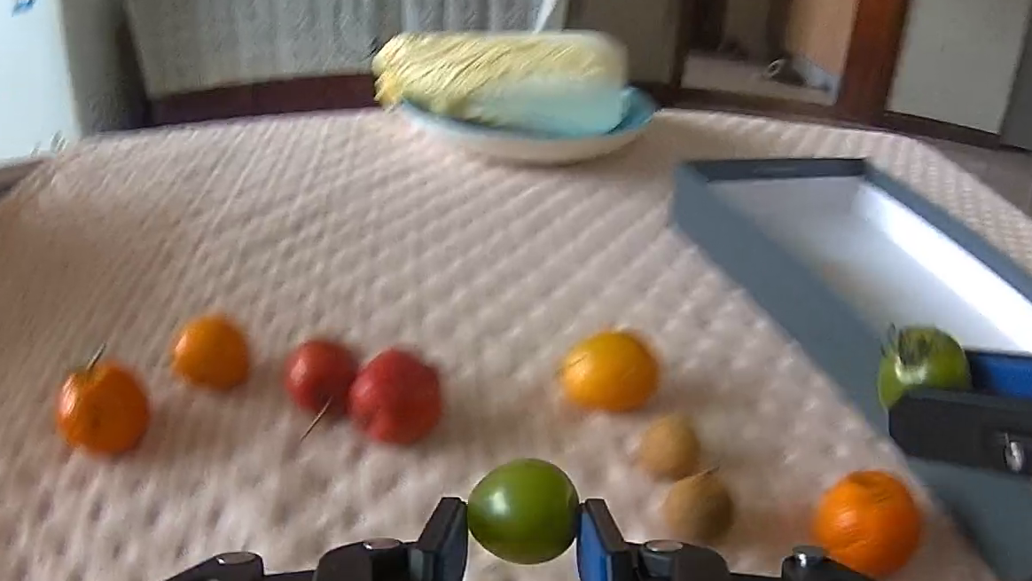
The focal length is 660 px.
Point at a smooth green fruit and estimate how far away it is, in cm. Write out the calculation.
Pixel: (522, 511)
Endpoints: (523, 459), (523, 565)
Size in the image = 565 - 459 = 106 px
Real size ≈ 2.5 cm
Depth = focal length × real size / size in the image = 660 × 2.5 / 106 = 15.6 cm
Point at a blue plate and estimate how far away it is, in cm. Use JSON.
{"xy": [551, 141], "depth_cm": 43.4}
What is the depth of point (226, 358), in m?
0.25
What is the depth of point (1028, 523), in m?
0.18
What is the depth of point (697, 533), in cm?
20.3
